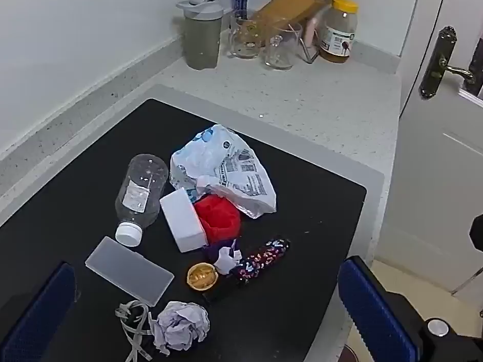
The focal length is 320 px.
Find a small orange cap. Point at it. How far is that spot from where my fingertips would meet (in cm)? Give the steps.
Where the fingertips would meet: pixel (202, 255), depth ≈ 13.1 cm
Small orange cap: pixel (203, 277), depth ≈ 36.1 cm
Ahead = object depth - fingertip depth = 36.1 - 13.1 = 23.0 cm
Right of the fingertips ≈ 0.0 cm
Down from the fingertips ≈ 8.9 cm
Total distance = √(ahead² + right² + down²) = √(23.0² + 0.0² + 8.9²) = 24.7 cm
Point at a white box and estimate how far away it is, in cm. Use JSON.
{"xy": [182, 221], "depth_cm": 37.3}
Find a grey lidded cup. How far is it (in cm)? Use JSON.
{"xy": [203, 34], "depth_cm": 64.0}
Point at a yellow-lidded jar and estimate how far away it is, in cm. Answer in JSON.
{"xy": [341, 32], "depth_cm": 69.6}
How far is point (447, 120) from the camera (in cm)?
72.5
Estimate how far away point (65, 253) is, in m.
0.383
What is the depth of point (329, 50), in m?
0.747
